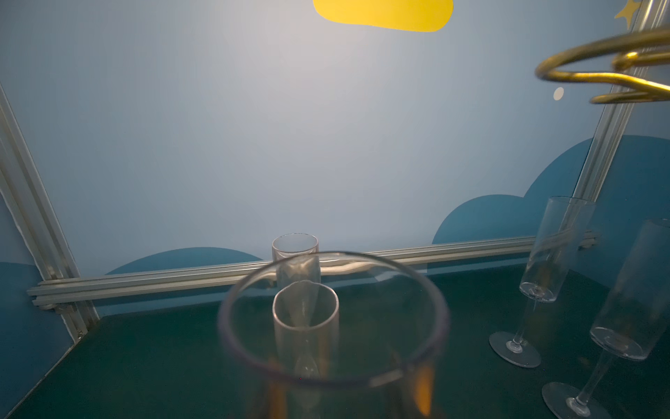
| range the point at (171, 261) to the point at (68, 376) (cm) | 20.4 |
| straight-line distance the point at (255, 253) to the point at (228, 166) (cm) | 17.1 |
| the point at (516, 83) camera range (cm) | 48.7 |
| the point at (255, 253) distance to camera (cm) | 49.5 |
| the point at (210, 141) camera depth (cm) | 40.8 |
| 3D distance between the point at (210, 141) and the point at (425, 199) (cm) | 45.3 |
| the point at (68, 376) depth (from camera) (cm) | 35.0 |
